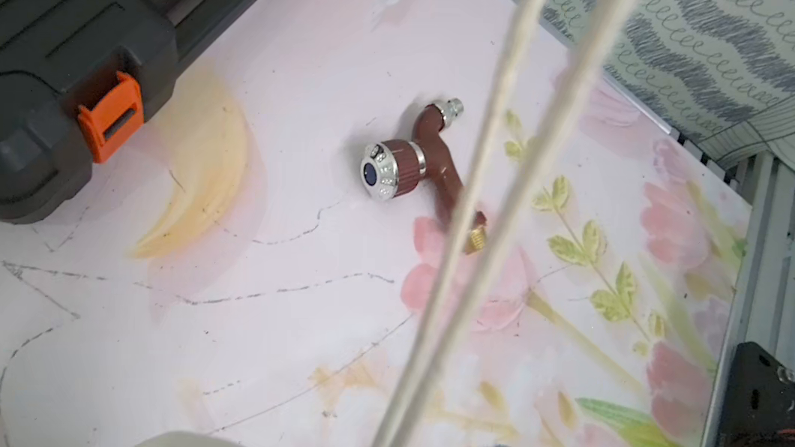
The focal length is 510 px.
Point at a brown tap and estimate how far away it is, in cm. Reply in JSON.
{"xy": [401, 161], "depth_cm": 34.0}
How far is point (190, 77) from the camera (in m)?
0.36
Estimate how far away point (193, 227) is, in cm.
32.1
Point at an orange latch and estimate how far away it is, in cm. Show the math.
Location: (116, 118)
Endpoints: (86, 140), (140, 90)
Size in the image = √((140 - 86)² + (140 - 90)²) = 74 px
Actual size ≈ 3.9 cm
Depth = focal length · actual size / size in the image = 510 · 3.9 / 74 = 26.9 cm
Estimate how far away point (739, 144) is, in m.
0.54
